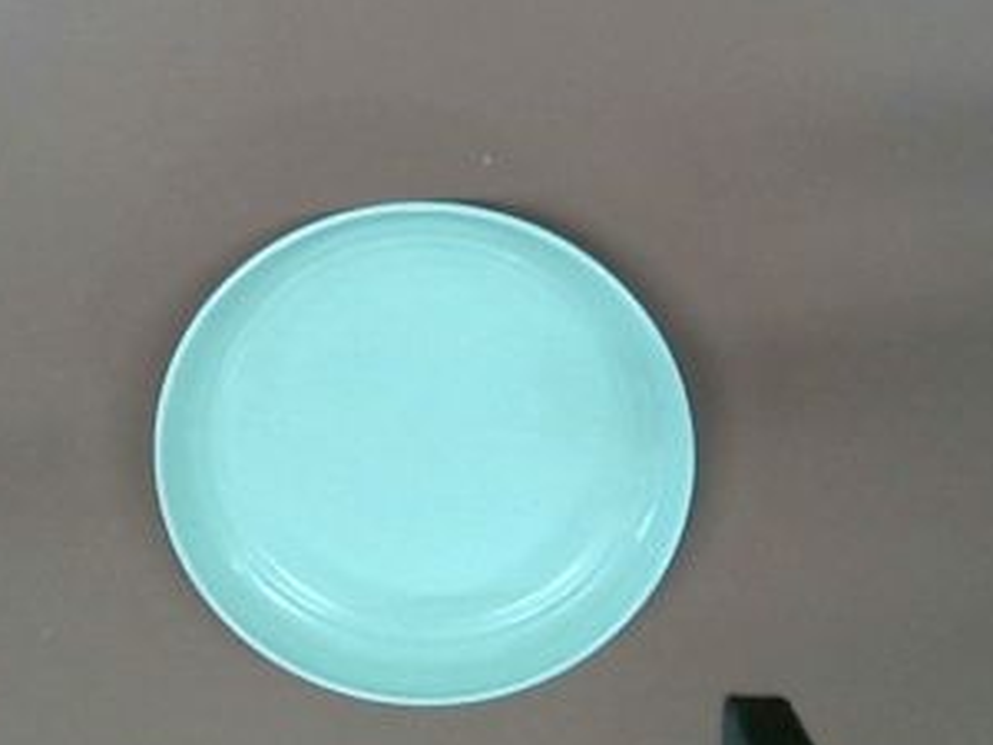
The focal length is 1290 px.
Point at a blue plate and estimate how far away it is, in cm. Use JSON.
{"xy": [422, 432], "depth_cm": 49.1}
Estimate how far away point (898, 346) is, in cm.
48.0
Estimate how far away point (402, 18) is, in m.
0.456
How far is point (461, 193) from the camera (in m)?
0.471
